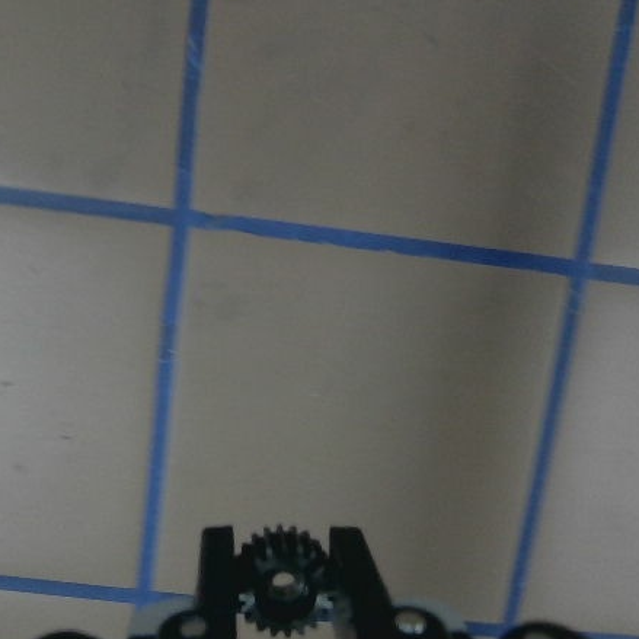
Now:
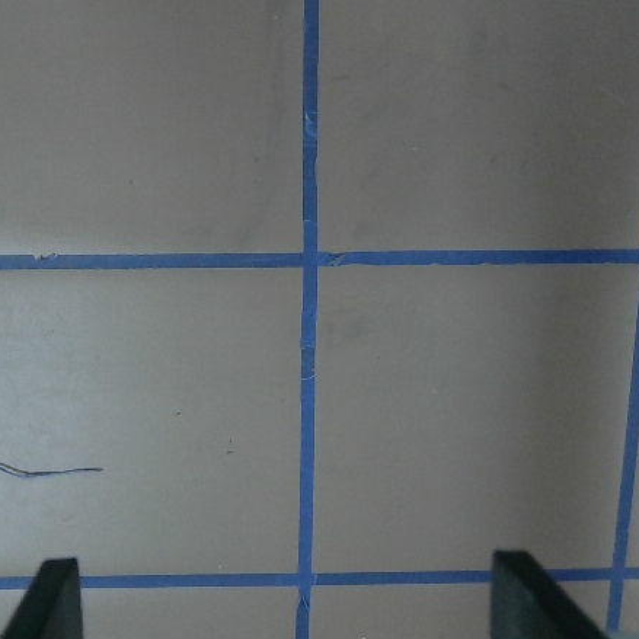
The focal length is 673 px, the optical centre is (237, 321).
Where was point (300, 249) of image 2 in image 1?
[170, 204]
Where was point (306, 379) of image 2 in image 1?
[162, 360]
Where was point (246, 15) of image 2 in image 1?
out of view
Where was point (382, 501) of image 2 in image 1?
[237, 514]
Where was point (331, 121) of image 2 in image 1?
[222, 53]
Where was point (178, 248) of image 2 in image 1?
[22, 183]
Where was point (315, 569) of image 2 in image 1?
[156, 586]
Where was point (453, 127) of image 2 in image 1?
[368, 81]
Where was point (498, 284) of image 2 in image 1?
[400, 277]
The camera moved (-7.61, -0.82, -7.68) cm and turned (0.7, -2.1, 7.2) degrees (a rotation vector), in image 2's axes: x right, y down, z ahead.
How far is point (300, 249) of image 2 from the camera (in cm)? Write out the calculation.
In image 1: (170, 204)
Lens distortion: small
Without the rotation = (170, 204) rotated by (-0.7, 2.1, -7.2) degrees = (181, 221)
Disparity in x = 181 - 300 = -119 px
Pixels from centre = 181 - 237 = -56 px
Depth = (focal length · move right - pixels from centre · move ahead) / disparity = (673 · (-7.61) - (-56) · (-7.68)) / (-119) = (-5121.53 - 430.08) / (-119) = -5551.61 / (-119) = 46.7 cm
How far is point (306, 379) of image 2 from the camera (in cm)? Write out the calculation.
In image 1: (162, 360)
Lens distortion: small
Without the rotation = (162, 360) rotated by (-0.7, 2.1, -7.2) degrees = (193, 376)
Disparity in x = 193 - 306 = -113 px
Pixels from centre = 193 - 237 = -44 px
Depth = (focal length · move right - pixels from centre · move ahead) / disparity = (673 · (-7.61) - (-44) · (-7.68)) / (-113) = (-5121.53 - 337.92) / (-113) = -5459.45 / (-113) = 48.3 cm
